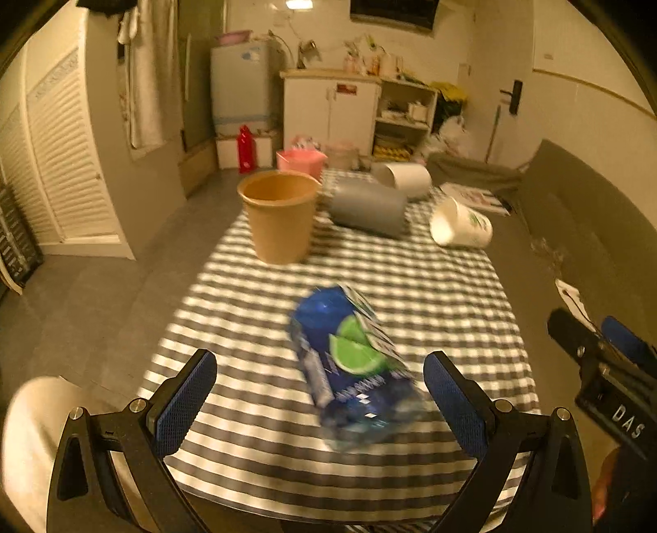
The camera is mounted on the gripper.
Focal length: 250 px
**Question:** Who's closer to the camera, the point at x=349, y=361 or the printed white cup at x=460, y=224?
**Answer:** The point at x=349, y=361

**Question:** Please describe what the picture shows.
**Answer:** A gripper is positioned before a table in a room, with several cups and a bottle on the table and a sofa to the right.

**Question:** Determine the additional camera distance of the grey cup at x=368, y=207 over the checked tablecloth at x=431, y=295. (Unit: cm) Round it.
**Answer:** 5 centimeters

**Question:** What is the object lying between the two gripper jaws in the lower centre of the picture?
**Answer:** It is a blue-labelled plastic bottle with a picture of green lime on it.

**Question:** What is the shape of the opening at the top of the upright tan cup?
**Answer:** Round

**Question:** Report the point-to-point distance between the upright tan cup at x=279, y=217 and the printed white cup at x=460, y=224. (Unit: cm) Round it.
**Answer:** 24 centimeters

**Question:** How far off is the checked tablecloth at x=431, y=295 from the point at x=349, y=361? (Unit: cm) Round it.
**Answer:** 18 centimeters

